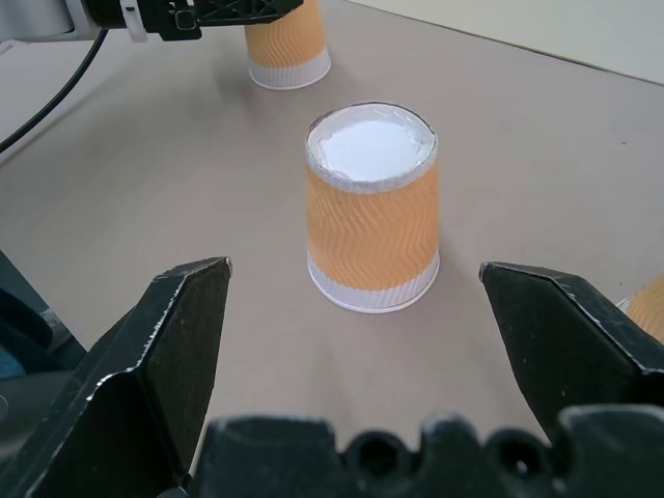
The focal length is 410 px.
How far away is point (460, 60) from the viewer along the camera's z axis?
36.1 cm

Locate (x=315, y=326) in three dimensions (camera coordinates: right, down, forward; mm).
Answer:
(-6, 42, 216)

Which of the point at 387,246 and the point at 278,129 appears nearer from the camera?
the point at 387,246

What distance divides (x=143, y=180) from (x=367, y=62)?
22.1 cm

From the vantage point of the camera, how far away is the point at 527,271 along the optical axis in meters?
0.085

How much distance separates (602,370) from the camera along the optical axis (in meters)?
0.064

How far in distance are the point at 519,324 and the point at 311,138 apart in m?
0.119

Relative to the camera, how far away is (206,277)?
0.085 metres

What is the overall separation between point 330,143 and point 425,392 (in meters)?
0.121

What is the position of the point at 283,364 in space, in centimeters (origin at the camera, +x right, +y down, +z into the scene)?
(-2.1, 5.8, 20.4)

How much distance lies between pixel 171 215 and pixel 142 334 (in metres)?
0.230

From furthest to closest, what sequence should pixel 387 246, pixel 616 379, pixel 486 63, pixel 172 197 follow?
pixel 486 63 > pixel 172 197 > pixel 387 246 > pixel 616 379

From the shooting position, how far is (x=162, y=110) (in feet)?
1.170

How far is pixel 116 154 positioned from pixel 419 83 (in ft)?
0.833

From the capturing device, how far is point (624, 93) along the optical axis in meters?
0.310

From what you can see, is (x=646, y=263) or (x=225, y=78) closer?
(x=646, y=263)

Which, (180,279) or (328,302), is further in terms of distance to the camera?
(328,302)

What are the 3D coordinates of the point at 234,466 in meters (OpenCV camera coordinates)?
(-0.011, 0.026, 0.049)

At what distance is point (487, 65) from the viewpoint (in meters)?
0.352

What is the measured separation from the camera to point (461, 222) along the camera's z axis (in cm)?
24.8

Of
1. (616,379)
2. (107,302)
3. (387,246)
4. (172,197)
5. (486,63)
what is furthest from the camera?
(486,63)

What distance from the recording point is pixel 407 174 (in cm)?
16.3

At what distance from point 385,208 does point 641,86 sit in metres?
0.282
